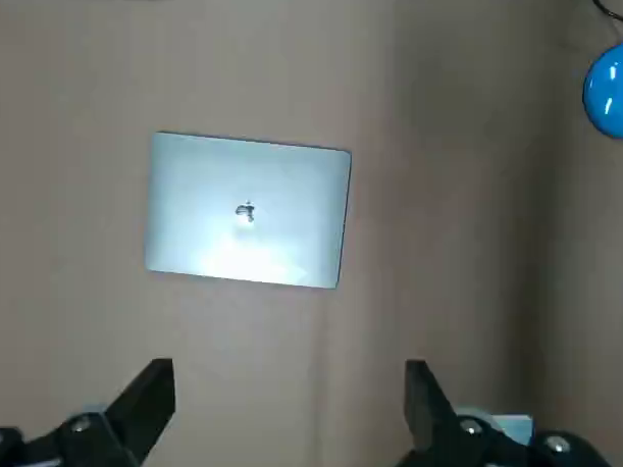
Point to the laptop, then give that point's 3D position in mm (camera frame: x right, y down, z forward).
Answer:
[249,210], at (-96, -35, 614)

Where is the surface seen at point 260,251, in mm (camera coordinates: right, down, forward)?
(-79, 28, 619)

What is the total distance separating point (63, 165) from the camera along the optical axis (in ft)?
2.009

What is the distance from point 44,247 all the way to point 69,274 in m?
0.058

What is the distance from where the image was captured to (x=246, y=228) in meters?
0.616

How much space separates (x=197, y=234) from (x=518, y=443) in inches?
22.42

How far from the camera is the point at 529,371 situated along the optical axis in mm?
633

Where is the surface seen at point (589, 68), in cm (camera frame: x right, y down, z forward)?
(42.0, -24.8, 59.3)

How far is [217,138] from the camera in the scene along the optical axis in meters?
0.606

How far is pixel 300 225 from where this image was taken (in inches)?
24.23

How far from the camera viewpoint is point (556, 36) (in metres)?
0.590

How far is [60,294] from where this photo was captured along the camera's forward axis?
63.0 cm

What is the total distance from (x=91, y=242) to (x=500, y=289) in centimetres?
65.1

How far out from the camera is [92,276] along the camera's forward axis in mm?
627

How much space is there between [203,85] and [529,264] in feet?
1.893
